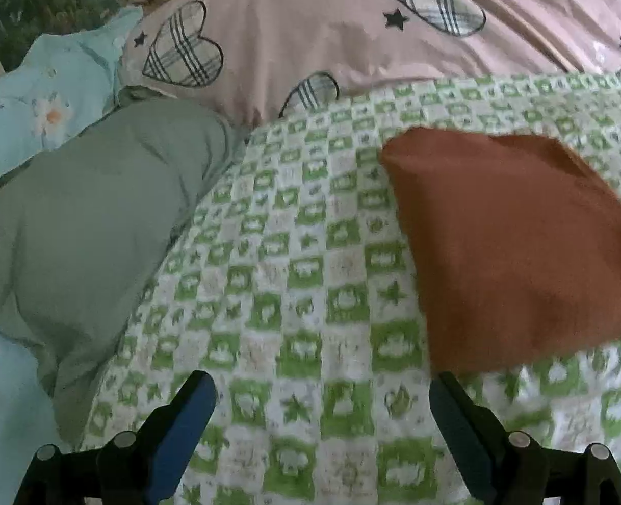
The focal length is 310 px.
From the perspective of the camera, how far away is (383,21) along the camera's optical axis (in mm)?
444

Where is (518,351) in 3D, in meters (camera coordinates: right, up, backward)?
(0.137, -0.061, -0.167)

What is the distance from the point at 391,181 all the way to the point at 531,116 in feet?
0.989

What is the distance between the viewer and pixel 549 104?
0.382 metres

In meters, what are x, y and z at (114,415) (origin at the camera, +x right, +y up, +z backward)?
(-0.218, -0.170, -0.261)

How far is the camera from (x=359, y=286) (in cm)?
28.6

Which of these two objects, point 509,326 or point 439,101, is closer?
point 509,326

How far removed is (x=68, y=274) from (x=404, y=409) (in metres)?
0.402

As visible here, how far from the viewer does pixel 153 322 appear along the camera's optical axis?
1.161ft

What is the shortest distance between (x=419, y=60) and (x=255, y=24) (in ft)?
1.018

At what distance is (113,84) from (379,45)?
561 millimetres

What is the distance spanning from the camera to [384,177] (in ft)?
1.281

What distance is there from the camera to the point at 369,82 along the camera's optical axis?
53.7cm

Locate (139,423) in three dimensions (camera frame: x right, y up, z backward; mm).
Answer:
(-174, -164, -248)

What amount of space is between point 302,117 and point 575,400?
59.6 centimetres

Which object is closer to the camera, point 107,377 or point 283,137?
point 107,377

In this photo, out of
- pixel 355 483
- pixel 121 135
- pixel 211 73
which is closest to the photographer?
pixel 355 483

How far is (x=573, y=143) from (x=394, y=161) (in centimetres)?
29.0

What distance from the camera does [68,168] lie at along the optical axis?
1.196ft

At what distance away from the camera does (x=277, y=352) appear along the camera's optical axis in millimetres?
263

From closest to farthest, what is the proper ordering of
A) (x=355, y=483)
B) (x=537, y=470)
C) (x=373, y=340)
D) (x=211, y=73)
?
1. (x=537, y=470)
2. (x=355, y=483)
3. (x=373, y=340)
4. (x=211, y=73)

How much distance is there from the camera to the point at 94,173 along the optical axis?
0.380 meters

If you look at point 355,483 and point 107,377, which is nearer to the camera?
point 355,483
